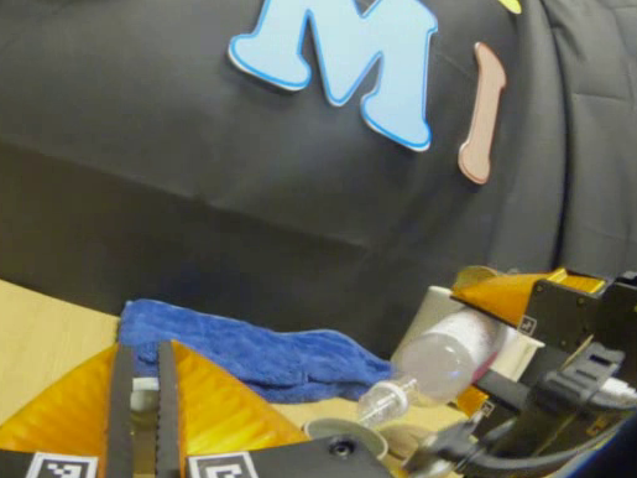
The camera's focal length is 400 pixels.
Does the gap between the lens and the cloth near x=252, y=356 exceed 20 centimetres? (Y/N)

Y

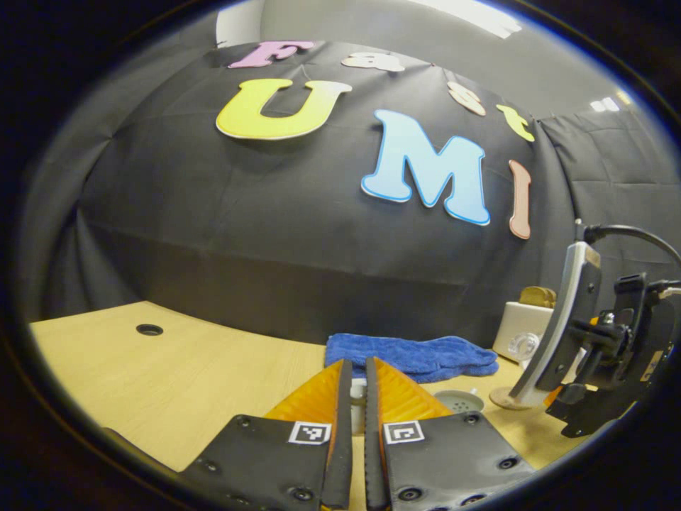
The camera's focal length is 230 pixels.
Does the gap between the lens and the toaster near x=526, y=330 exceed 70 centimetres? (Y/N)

N

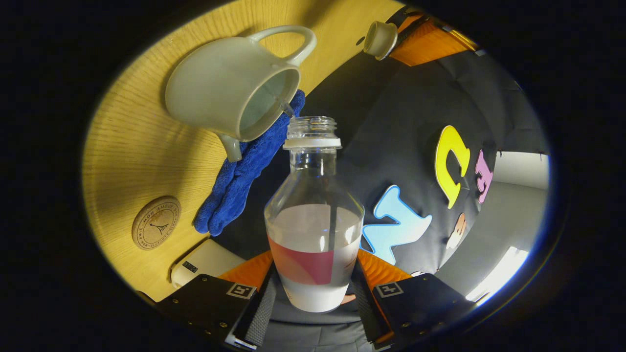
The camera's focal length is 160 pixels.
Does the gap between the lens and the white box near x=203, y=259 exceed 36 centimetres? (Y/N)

N

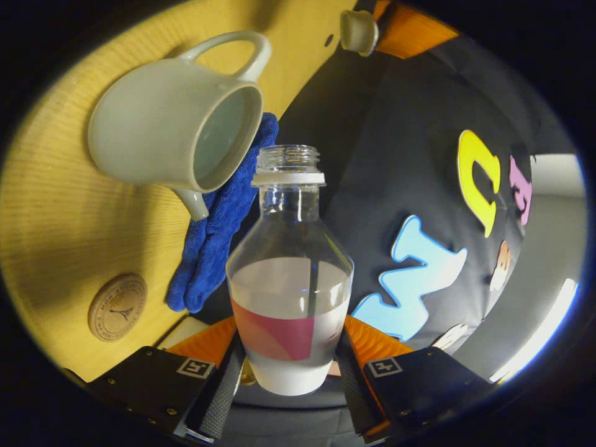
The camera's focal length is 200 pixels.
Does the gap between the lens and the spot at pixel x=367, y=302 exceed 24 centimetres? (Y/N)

Y

